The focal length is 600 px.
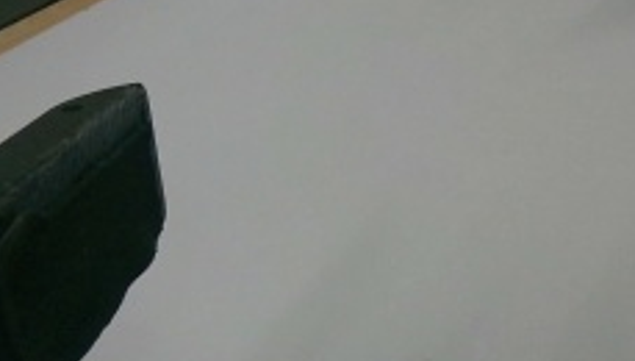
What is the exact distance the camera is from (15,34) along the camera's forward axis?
1.644 ft

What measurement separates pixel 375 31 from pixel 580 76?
121 mm

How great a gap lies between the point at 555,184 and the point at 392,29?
0.492ft

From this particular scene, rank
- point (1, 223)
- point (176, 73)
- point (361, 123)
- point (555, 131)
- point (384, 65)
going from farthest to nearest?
point (176, 73), point (384, 65), point (361, 123), point (555, 131), point (1, 223)

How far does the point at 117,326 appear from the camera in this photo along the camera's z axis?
0.231 meters

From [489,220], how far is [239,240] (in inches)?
3.85

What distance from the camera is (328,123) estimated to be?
0.941 feet

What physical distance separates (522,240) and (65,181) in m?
0.171

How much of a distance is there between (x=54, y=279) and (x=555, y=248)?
0.566 ft

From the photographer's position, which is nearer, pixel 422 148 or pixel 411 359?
pixel 411 359

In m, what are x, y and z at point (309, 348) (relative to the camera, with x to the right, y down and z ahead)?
(-0.002, 0.054, 0.202)

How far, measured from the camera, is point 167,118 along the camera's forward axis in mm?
323

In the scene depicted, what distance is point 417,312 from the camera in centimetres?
20.1

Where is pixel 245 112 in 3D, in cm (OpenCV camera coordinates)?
(-3.5, -3.5, 31.0)

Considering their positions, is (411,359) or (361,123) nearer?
(411,359)

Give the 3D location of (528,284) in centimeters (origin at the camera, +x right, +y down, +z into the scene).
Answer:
(7.1, 3.5, 19.6)

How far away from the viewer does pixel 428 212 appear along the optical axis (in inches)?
9.10

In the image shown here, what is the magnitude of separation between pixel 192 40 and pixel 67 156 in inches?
12.56

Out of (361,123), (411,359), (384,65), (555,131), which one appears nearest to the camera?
(411,359)

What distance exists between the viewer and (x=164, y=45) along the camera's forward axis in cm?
38.5

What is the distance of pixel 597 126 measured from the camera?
9.44 inches

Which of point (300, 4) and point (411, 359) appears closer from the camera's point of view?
point (411, 359)

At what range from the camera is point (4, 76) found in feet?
1.322
